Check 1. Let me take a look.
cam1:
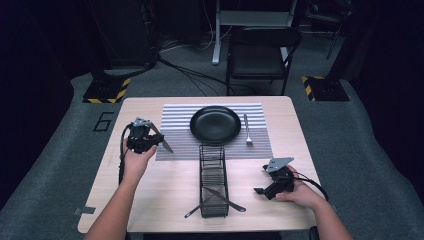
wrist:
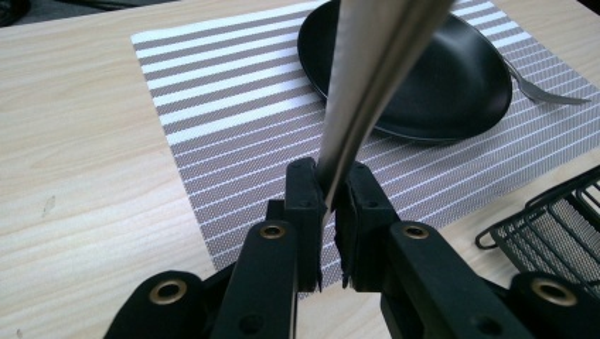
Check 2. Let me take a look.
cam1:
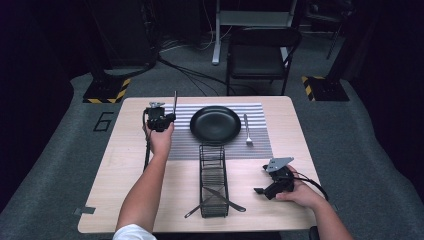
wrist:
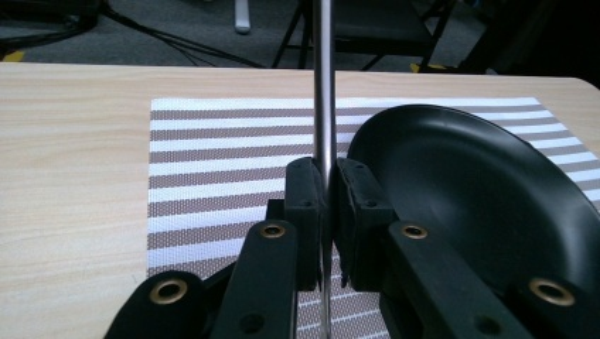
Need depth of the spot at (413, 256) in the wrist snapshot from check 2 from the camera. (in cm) 6.4
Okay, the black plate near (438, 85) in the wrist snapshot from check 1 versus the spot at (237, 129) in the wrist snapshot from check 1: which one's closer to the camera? spot at (237, 129) in the wrist snapshot from check 1
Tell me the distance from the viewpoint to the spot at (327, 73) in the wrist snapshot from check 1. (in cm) 29.7
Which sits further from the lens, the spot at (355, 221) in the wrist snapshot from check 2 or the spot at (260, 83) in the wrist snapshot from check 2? spot at (260, 83) in the wrist snapshot from check 2
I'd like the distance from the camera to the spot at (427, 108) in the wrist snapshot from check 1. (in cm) 29.2
